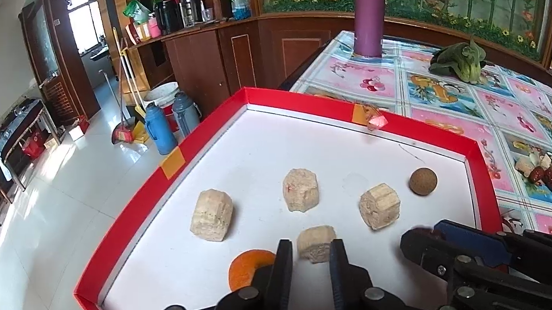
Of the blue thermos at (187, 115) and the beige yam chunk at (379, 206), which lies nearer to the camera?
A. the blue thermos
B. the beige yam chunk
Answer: B
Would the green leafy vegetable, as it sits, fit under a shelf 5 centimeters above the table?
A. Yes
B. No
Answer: B
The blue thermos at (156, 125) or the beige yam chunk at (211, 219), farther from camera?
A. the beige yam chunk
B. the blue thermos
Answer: B
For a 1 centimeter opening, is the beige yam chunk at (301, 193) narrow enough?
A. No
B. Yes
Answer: A
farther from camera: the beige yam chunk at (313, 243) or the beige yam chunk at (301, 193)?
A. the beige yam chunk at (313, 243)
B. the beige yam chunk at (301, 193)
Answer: B
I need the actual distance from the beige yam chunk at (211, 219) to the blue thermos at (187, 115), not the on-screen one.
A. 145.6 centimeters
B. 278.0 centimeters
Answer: A
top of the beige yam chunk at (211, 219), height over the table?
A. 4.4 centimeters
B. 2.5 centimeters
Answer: B
